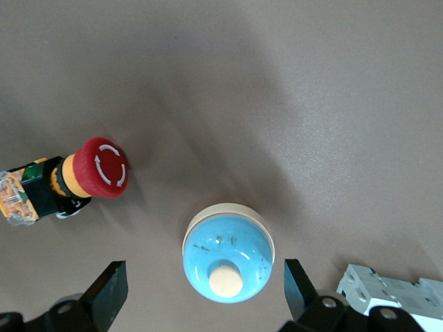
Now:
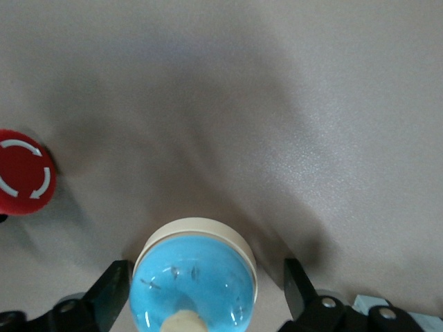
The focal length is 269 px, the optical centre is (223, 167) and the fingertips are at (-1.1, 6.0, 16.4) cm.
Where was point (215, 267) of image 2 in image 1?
[246, 237]
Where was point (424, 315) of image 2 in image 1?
[399, 280]
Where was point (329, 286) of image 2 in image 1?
[328, 257]
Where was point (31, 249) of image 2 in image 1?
[108, 224]
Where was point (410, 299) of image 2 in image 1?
[388, 267]
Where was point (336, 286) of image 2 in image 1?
[333, 257]
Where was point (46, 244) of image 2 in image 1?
[119, 221]
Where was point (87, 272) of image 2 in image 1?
[151, 242]
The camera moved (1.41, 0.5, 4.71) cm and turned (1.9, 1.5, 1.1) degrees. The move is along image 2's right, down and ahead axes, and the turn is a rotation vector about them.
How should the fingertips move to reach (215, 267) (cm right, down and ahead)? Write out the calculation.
In image 1: (246, 237)
Lens distortion: small
With the camera's turn undone = (246, 237) rotated by (-1.9, -1.5, -1.1) degrees = (241, 246)
Shift in x = 241 - 215 = 26 px
Pixels from centre = 241 - 223 = 18 px
Depth = (focal length * move right - pixels from centre * move ahead) / shift = (269 * 1.41 - 18 * 4.71) / 26 = (379.29 - 84.78) / 26 = 294.51 / 26 = 11.3 cm
Right of the camera = (x - centre x) * depth / focal length = (215 - 223) * 11.3 / 269 = -0.3 cm
Down from the camera = (y - centre y) * depth / focal length = (267 - 167) * 11.3 / 269 = 4.2 cm
From the fingertips = (right, down, depth) - fingertips = (-0.3, 4.2, 11.3) - (-1.1, 6.0, 16.4) = (0.8, -1.8, -5.1) cm
Between the fingers? no
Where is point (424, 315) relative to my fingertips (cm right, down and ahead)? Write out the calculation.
In image 1: (399, 280)
Lens distortion: small
With the camera's turn undone = (399, 280) rotated by (-1.9, -1.5, -1.1) degrees = (394, 285)
Shift in x = 394 - 424 = -30 px
Pixels from centre = 394 - 223 = 171 px
Depth = (focal length * move right - pixels from centre * move ahead) / shift = (269 * 1.41 - 171 * 4.71) / (-30) = (379.29 - 805.41) / (-30) = -426.12 / (-30) = 14.2 cm
Right of the camera ~ 10.8 cm
Down from the camera ~ 7.9 cm
From the fingertips = (right, down, depth) - fingertips = (10.8, 7.9, 14.2) - (-1.1, 6.0, 16.4) = (11.9, 1.9, -2.2) cm
Between the fingers? no
